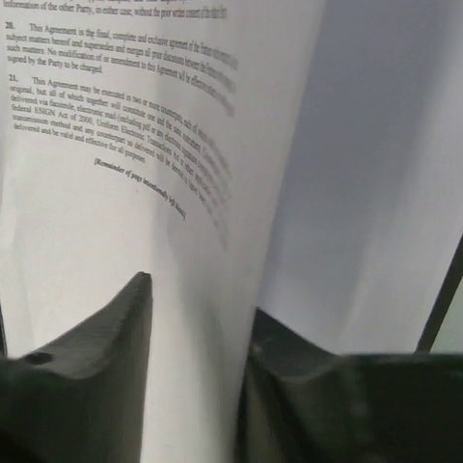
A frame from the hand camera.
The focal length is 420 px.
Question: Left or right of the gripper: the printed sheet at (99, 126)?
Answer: left

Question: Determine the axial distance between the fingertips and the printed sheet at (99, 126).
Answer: ~6.5 cm

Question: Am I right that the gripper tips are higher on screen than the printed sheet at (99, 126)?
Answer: no

